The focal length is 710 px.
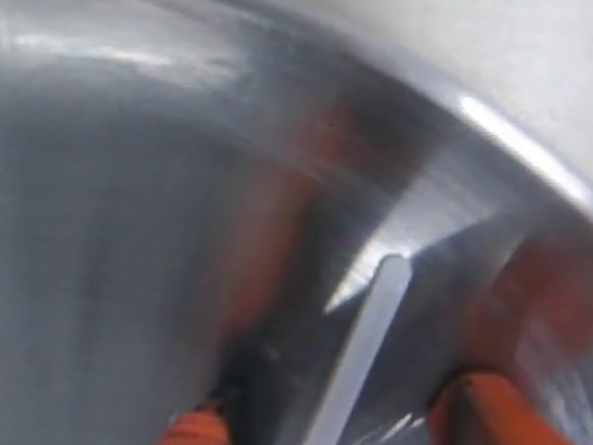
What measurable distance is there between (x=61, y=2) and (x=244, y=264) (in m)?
0.046

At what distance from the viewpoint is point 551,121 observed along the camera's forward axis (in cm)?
10.4

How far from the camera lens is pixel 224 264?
4.48 inches

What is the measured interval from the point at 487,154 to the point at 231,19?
1.66 inches

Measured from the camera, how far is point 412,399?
0.385 feet

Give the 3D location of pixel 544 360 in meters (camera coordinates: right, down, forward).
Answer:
(0.040, 0.022, 0.113)

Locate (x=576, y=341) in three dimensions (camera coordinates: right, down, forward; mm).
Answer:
(45, 19, 112)

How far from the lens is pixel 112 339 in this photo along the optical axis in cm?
11.8

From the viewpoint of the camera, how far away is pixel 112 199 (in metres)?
0.111

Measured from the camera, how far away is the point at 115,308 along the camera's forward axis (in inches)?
4.59

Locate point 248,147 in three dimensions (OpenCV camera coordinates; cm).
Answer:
(-0.7, -1.1, 10.8)

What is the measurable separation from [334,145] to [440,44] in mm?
21

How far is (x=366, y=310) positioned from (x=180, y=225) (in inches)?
1.27

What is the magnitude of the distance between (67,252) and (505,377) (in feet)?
0.238

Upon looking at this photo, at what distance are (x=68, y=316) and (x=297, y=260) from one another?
38 millimetres

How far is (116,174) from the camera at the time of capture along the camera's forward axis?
11.0cm

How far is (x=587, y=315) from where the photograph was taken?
111 mm

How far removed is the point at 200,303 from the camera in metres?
0.116
